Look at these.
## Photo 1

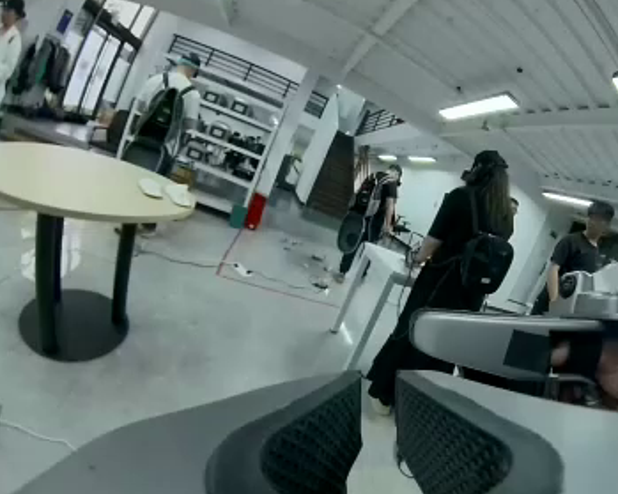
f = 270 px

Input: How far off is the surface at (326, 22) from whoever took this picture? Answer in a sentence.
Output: Along the camera's viewing axis, the surface at (326, 22) is 2.78 metres out.
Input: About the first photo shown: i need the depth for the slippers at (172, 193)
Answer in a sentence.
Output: The slippers at (172, 193) have a depth from the camera of 1.19 metres.
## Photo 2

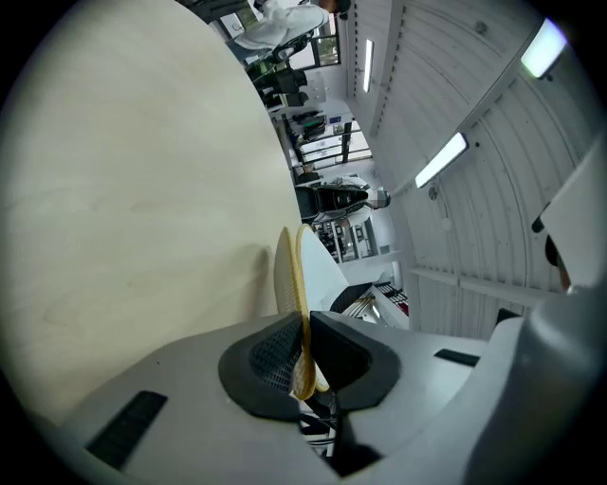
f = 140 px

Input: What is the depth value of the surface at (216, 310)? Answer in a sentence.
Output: The surface at (216, 310) appears at a camera distance of 0.15 metres.
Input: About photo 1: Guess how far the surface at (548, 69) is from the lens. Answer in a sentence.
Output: The camera is separated from the surface at (548, 69) by 1.53 metres.
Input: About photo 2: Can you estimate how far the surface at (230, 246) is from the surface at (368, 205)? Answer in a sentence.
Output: The estimated distance from the surface at (230, 246) to the surface at (368, 205) is 1.36 metres.
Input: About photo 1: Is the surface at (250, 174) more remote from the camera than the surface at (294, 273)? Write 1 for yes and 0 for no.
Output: 1
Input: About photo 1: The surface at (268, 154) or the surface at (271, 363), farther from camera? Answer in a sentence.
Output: Depth comparison of the surface at (268, 154) and the surface at (271, 363): the farther is the surface at (268, 154).
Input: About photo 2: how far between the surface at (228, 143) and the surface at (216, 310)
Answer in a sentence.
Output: The Euclidean distance from the surface at (228, 143) to the surface at (216, 310) measures 0.30 metres.
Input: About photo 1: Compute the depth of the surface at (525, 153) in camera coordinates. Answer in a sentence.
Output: Seen from the camera, the surface at (525, 153) lies at a depth of 3.35 metres.
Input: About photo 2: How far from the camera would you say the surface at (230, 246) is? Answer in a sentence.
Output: By my estimate, the surface at (230, 246) is 0.20 metres from the camera.
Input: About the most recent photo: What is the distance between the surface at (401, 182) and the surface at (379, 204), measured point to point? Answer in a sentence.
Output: Measured point to point, the surface at (401, 182) and the surface at (379, 204) are 2.16 metres apart.
